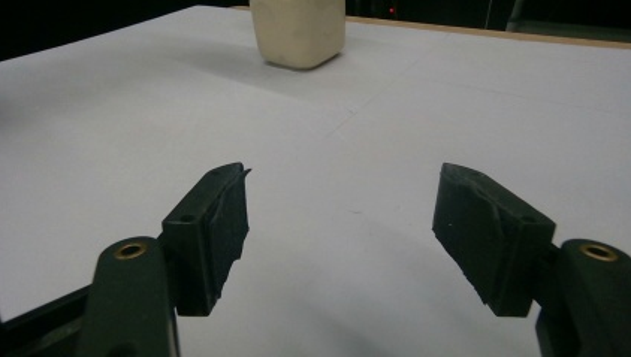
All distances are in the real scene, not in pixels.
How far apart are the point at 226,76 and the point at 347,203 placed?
0.764 feet

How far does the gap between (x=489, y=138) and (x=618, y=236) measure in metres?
0.09

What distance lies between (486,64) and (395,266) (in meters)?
0.27

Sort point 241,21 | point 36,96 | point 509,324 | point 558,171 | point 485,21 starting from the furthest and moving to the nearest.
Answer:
1. point 485,21
2. point 241,21
3. point 36,96
4. point 558,171
5. point 509,324

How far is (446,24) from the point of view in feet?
5.17

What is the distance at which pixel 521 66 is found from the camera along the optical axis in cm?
31.4

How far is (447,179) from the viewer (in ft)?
0.31

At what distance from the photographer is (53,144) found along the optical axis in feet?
0.87

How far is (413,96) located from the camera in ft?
0.93

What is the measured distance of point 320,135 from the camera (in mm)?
245

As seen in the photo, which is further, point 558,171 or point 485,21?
point 485,21

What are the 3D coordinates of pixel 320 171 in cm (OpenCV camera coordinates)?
(0.3, -0.5, 21.2)

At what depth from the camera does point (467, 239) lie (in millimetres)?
85

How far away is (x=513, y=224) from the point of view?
6.9 centimetres

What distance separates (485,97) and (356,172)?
146 millimetres

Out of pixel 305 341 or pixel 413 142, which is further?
pixel 413 142

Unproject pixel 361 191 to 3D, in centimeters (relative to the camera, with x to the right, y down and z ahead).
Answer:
(2.7, 0.8, 19.4)
